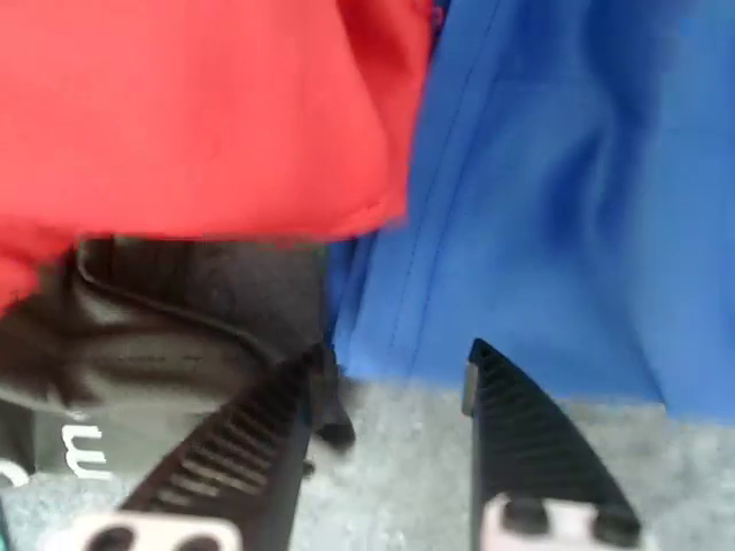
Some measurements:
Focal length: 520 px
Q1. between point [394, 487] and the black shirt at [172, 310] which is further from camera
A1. Point [394, 487]

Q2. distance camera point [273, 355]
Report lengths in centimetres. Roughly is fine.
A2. 15 centimetres

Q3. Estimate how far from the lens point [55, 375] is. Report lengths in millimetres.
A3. 139 millimetres

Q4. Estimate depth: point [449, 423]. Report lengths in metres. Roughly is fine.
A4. 0.16 metres

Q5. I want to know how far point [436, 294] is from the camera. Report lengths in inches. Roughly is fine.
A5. 5 inches

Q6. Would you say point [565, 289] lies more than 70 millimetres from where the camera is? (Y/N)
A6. Y

